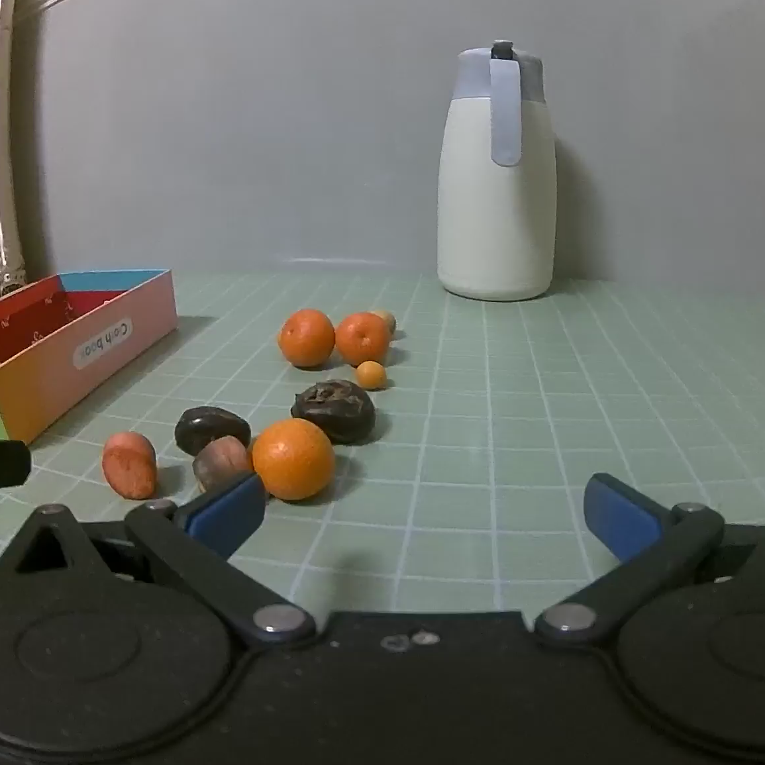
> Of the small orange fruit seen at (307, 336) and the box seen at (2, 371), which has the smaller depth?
the box
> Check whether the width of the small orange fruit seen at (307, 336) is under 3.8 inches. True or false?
true
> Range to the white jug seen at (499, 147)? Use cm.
about 41.4 centimeters
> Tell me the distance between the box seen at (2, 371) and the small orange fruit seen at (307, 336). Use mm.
about 222 millimeters
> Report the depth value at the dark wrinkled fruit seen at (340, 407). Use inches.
about 10.5 inches
